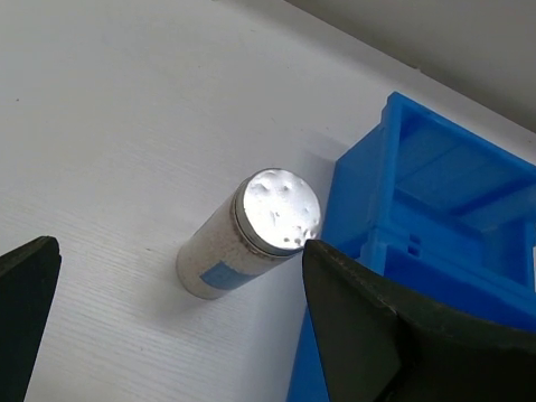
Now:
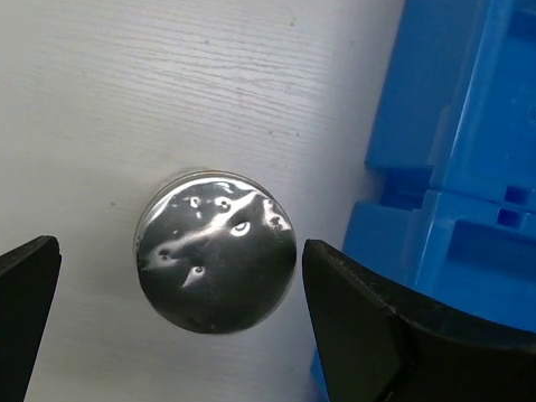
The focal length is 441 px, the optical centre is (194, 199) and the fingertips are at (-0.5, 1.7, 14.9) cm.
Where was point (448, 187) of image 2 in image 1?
[381, 226]
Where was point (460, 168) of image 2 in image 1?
[386, 217]
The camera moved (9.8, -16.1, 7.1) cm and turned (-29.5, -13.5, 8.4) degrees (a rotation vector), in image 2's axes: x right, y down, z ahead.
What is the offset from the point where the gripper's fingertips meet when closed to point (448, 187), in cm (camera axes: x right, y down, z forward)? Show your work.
In image 1: (381, 226)
Lens distortion: small
Without the rotation = (381, 226) rotated by (29.5, 13.5, -8.4) degrees = (544, -81)
Parallax in y = -81 - 187 = -268 px
Pixels from centre = -81 - 199 = -280 px
Depth = (focal length * move down - pixels from centre * move ahead) / parallax = (441 * (-16.1) - (-280) * 7.1) / (-268) = (-7100.1 - (-1988)) / (-268) = -5112.1 / (-268) = 19.1 cm
Right of the camera = (x - centre x) * depth / focal length = (448 - 194) * 19.1 / 441 = 11.0 cm
Down from the camera = (y - centre y) * depth / focal length = (187 - 199) * 19.1 / 441 = -0.5 cm
From the fingertips = (right, down, depth) - fingertips = (11.0, -0.5, 19.1) - (-0.5, 1.7, 14.9) = (11.5, -2.2, 4.2) cm
Between the fingers? no
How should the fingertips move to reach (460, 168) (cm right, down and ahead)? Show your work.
In image 1: (386, 217)
Lens distortion: small
Without the rotation = (386, 217) rotated by (29.5, 13.5, -8.4) degrees = (554, -96)
Parallax in y = -96 - 168 = -264 px
Pixels from centre = -96 - 199 = -295 px
Depth = (focal length * move down - pixels from centre * move ahead) / parallax = (441 * (-16.1) - (-295) * 7.1) / (-264) = (-7100.1 - (-2094.5)) / (-264) = -5005.6 / (-264) = 19.0 cm
Right of the camera = (x - centre x) * depth / focal length = (460 - 194) * 19.0 / 441 = 11.5 cm
Down from the camera = (y - centre y) * depth / focal length = (168 - 199) * 19.0 / 441 = -1.3 cm
From the fingertips = (right, down, depth) - fingertips = (11.5, -1.3, 19.0) - (-0.5, 1.7, 14.9) = (12.0, -3.0, 4.1) cm
Between the fingers? no
